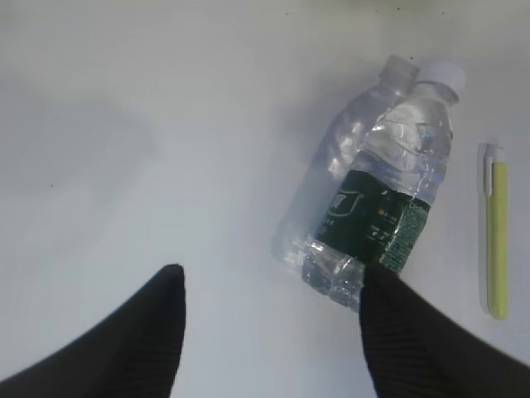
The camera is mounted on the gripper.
Mirror this picture across its horizontal midline: is the yellow-green pen at (495, 167) now right or left of centre?
=> Right.
Would nudging the camera leftward bring the bottle at (374, 220) closer to the middle of the view?
=> No.
From the camera's view, which way should the yellow-green pen at (495, 167) be slid if it is meant to get closer to the bottle at (374, 220) sideways: left or right?
=> Left.
